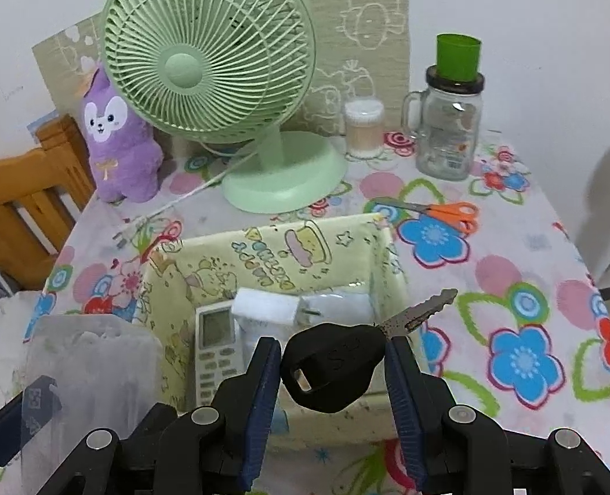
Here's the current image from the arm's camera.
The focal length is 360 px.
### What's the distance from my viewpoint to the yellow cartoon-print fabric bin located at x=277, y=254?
about 29.8 centimeters

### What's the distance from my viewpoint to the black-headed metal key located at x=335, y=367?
about 11.6 centimeters

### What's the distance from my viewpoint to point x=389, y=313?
about 24.1 centimeters

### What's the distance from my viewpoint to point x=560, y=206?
about 65.3 centimeters

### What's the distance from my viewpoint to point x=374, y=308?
about 30.6 centimeters

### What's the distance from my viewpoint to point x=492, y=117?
about 51.9 centimeters

